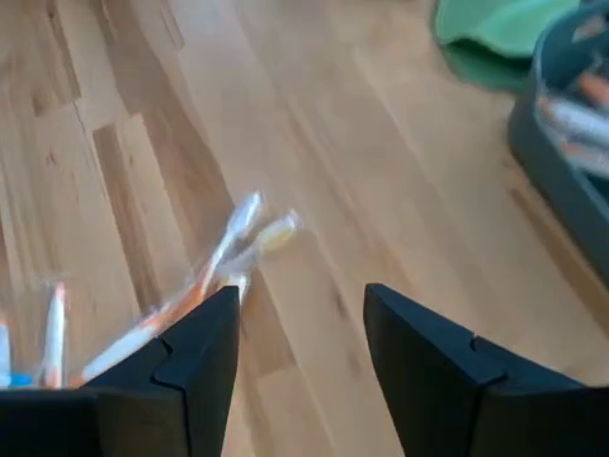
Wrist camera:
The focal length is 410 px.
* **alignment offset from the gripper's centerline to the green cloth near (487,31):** right 149 mm / up 86 mm
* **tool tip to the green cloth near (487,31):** 291 mm
